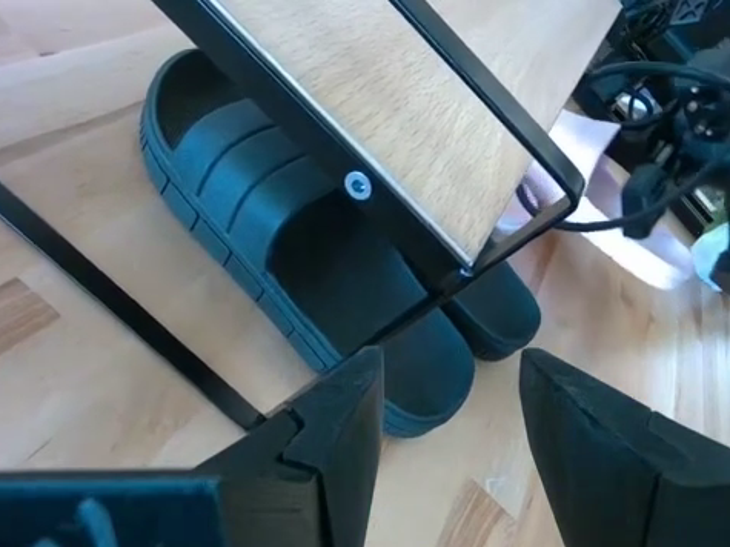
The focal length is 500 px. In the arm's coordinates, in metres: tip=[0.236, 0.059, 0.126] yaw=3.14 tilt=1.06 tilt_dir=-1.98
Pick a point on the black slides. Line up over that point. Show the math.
Black slides: pixel (297, 263)
Where the gripper would land: (235, 483)
Gap right in the picture ≈ 0.003 m
Gap up in the picture ≈ 0.097 m
Picture right, in the arm's axes = (cos(yaw), sin(yaw)) = (cos(3.14), sin(3.14)) = (-1.000, 0.002)
Picture up, in the arm's axes = (-sin(yaw), cos(yaw)) = (-0.002, -1.000)
Move = gap right × picture right + gap up × picture up = 0.003 × (-1.000, 0.002) + 0.097 × (-0.002, -1.000) = (-0.003, -0.097) m
Goal = tip + move = (0.236, 0.059) + (-0.003, -0.097) = (0.233, -0.038) m
Length of the move = √((-0.003)² + (-0.097)²) = 0.097 m
Lined up before the move (within 0.02 m)? 0.097 ≥ 0.02, so no
